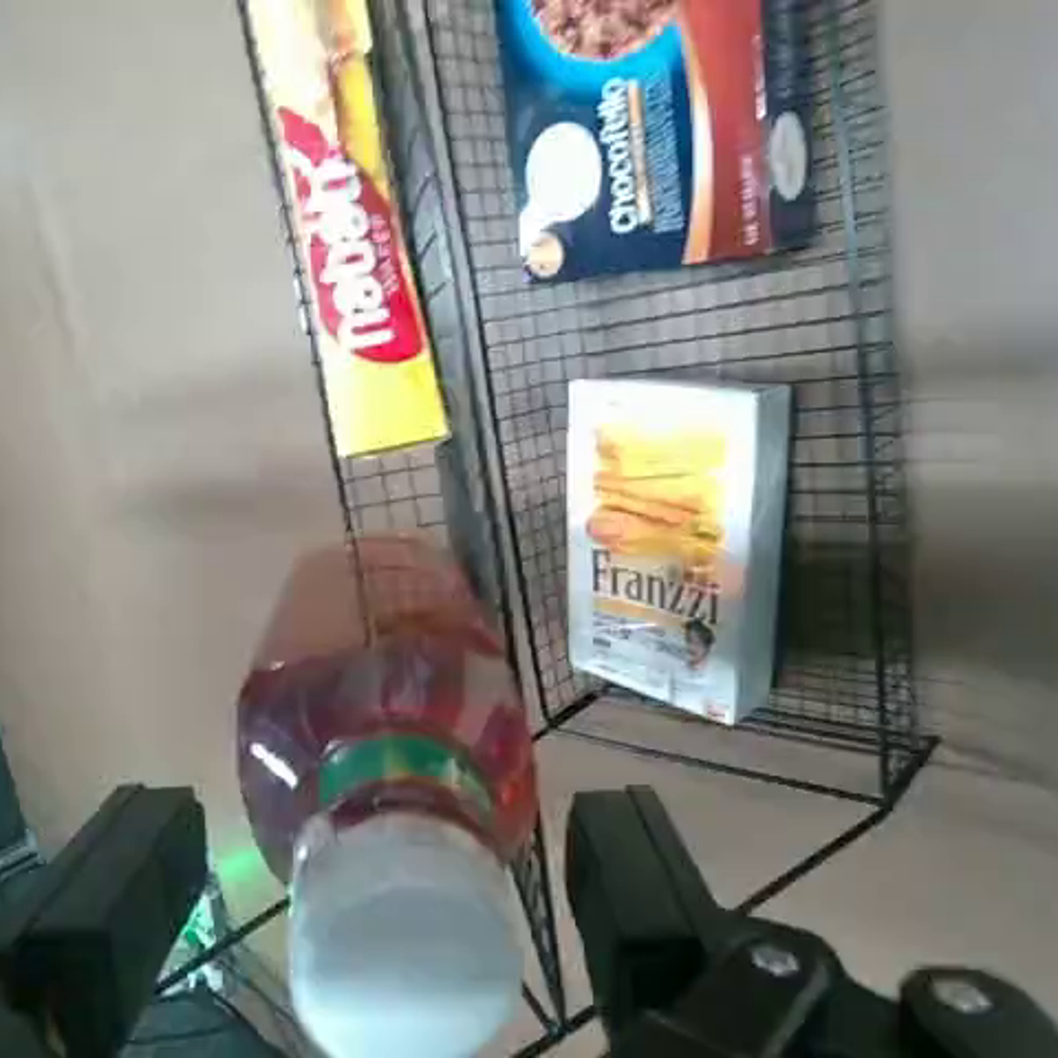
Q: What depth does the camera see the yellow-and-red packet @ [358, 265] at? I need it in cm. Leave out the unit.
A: 25.8
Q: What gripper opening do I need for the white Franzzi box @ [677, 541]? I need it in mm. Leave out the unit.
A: 102
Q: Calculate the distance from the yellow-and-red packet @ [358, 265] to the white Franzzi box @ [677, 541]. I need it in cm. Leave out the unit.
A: 20.8
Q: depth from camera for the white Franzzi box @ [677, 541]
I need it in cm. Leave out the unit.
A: 39.3
